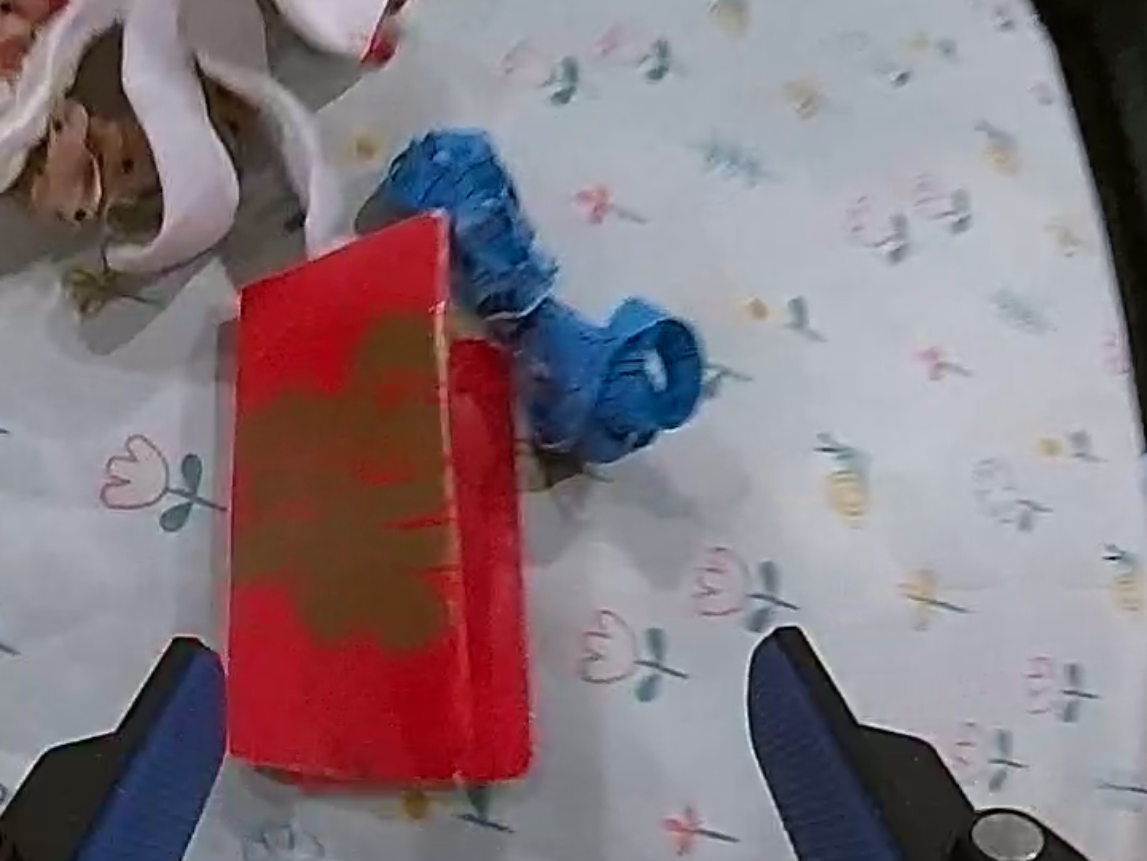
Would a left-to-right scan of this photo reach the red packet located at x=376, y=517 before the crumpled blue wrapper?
yes

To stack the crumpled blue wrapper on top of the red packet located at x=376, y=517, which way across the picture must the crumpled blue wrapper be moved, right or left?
left

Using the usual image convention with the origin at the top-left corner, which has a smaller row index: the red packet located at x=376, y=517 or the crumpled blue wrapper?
the crumpled blue wrapper

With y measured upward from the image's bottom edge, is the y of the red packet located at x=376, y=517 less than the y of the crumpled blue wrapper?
yes

